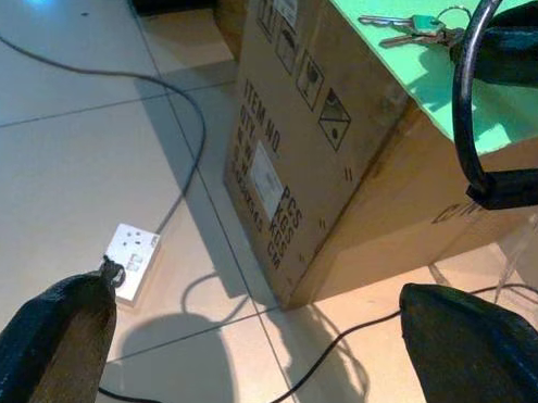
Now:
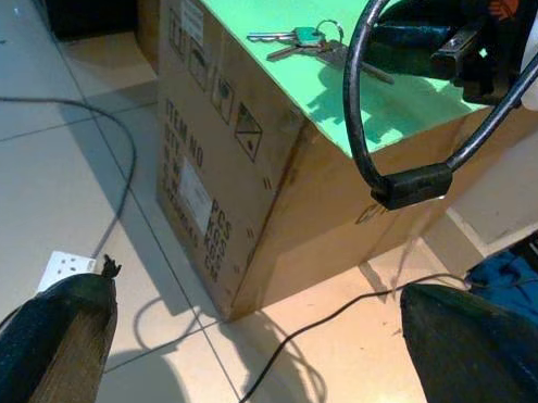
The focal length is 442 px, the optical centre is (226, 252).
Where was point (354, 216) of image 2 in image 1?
[433, 216]
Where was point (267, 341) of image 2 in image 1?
[323, 334]
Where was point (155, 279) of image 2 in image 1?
[215, 260]
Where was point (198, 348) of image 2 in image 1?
[252, 332]
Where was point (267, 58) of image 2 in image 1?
[380, 43]
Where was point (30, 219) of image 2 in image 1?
[100, 191]
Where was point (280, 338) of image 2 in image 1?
[336, 332]
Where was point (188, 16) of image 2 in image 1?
out of view
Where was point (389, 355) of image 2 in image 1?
hidden
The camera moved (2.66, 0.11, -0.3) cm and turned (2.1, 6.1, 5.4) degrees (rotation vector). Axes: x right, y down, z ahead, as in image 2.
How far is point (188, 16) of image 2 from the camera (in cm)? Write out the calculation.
Same point in image 1: out of view, so can't triangulate
Depth by eye ≈ 49.4 cm
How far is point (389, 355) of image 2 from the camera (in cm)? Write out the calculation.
Same point in image 1: hidden, so can't triangulate
Depth by eye ≈ 80.0 cm
